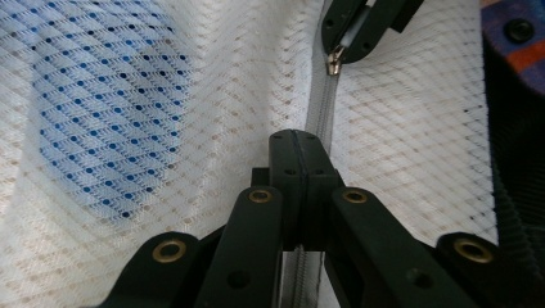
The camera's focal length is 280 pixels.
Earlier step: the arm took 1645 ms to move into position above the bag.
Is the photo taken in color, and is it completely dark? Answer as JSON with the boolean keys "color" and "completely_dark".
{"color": true, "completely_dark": false}
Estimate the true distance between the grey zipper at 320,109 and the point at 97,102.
8.8 centimetres
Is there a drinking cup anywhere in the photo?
No, there isn't.
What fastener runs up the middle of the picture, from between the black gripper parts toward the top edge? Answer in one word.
Zipper
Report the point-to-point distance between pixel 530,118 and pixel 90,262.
22.3 centimetres
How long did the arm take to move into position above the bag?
The arm took 1645 ms to move into position above the bag.
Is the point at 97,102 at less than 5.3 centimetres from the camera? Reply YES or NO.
NO
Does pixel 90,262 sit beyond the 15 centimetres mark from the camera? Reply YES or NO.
NO
